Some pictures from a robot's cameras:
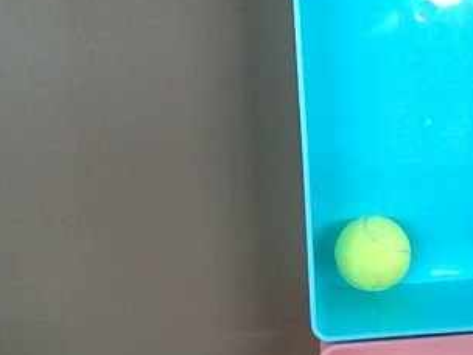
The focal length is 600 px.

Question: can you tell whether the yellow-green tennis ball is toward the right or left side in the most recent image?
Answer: right

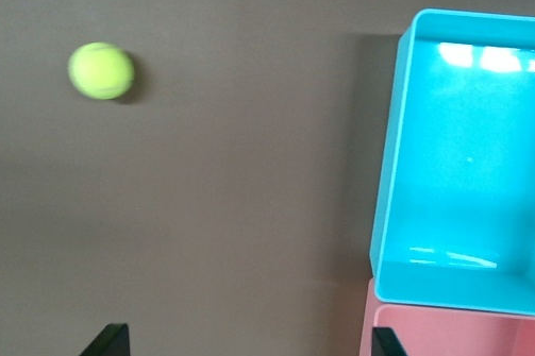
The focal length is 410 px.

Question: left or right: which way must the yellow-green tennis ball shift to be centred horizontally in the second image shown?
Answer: right

